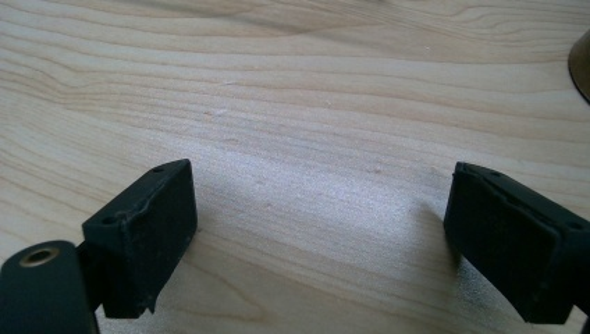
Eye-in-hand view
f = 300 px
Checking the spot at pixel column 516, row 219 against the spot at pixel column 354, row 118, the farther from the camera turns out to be the spot at pixel column 354, row 118.
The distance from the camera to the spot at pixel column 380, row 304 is 9.0 centimeters.
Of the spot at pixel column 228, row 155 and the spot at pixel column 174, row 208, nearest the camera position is the spot at pixel column 174, row 208.
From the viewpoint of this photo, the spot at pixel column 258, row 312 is 8.9 centimeters away.
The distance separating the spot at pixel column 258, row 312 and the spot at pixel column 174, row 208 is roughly 4.0 centimeters.
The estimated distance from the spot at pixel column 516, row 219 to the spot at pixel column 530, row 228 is 0.4 centimeters.
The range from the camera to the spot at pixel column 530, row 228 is 6.1 centimeters.
